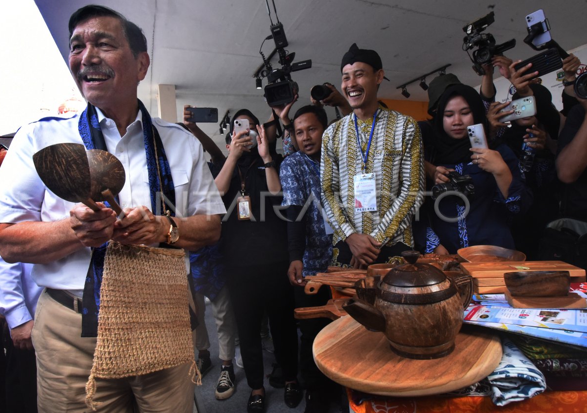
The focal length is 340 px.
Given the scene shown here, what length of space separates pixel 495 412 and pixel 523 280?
0.32m

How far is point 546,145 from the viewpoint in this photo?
1.96 metres

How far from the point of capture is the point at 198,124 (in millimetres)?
7969

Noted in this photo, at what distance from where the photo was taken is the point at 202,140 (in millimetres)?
2458

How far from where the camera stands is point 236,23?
3.79 m

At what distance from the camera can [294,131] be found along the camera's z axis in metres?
2.30

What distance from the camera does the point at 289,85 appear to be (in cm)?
242

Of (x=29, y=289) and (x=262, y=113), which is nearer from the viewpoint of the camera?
(x=29, y=289)

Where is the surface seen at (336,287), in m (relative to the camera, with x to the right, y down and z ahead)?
(0.14, 0.27, 1.14)

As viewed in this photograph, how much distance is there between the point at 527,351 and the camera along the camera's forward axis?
2.22ft

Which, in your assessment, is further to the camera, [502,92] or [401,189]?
[502,92]

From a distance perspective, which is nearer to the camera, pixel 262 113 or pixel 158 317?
pixel 158 317

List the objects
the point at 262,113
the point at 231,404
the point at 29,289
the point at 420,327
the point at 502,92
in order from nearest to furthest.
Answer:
the point at 420,327 < the point at 29,289 < the point at 231,404 < the point at 502,92 < the point at 262,113

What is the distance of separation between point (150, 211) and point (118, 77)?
446 mm

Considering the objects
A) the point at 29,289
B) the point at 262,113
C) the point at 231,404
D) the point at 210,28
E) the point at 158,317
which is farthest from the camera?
the point at 262,113

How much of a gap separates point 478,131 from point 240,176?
1.40 metres

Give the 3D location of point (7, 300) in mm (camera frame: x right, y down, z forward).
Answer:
(-1234, 405, 1456)

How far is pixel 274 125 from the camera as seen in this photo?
2.42 metres

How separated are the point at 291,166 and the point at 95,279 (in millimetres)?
1379

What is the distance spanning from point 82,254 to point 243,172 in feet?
4.49

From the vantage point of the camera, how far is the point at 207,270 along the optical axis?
2.46 meters

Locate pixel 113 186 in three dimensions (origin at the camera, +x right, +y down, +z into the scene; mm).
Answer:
(-403, -45, 759)

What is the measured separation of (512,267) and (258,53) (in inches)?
173
